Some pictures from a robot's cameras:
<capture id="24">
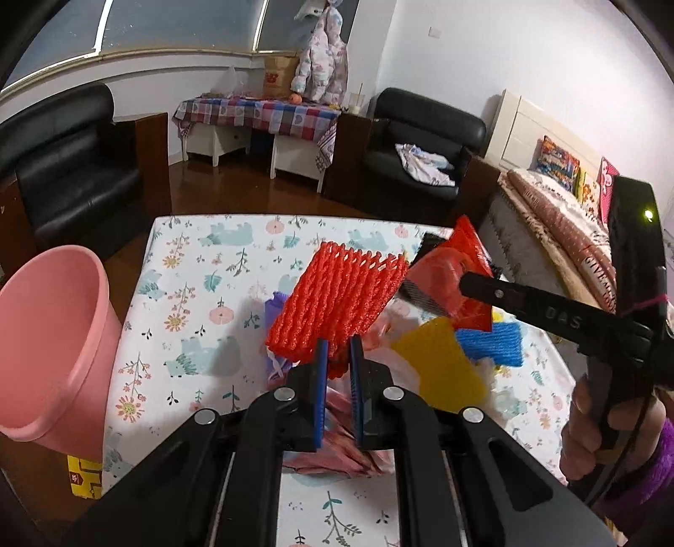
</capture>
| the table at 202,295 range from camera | 0.8 feet |
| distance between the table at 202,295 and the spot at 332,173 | 4.4 feet |
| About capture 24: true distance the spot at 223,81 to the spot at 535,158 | 7.7 feet |
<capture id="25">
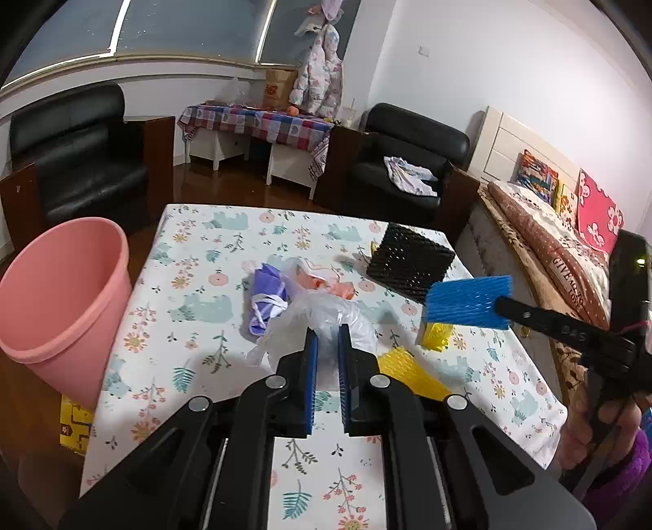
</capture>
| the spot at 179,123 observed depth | 5.1 feet |
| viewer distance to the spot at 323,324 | 0.4 feet |
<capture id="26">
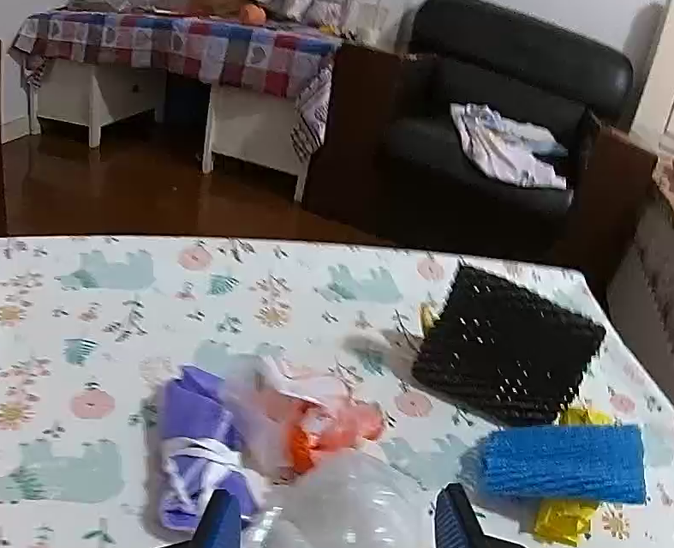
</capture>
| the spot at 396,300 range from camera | 1.3 feet |
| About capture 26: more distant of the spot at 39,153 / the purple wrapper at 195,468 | the spot at 39,153 |
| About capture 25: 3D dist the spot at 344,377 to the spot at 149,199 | 4.3 feet |
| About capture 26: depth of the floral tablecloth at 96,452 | 0.7 feet |
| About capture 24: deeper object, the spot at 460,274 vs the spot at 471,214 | the spot at 471,214 |
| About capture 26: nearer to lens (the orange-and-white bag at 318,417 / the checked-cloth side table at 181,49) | the orange-and-white bag |
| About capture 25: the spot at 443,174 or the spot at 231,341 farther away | the spot at 443,174 |
